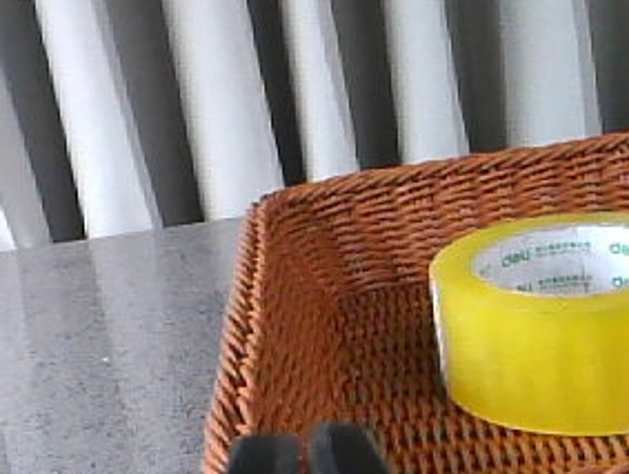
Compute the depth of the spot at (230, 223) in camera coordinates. 77.5 cm
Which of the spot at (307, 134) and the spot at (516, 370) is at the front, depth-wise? the spot at (516, 370)
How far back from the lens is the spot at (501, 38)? 77.6 cm
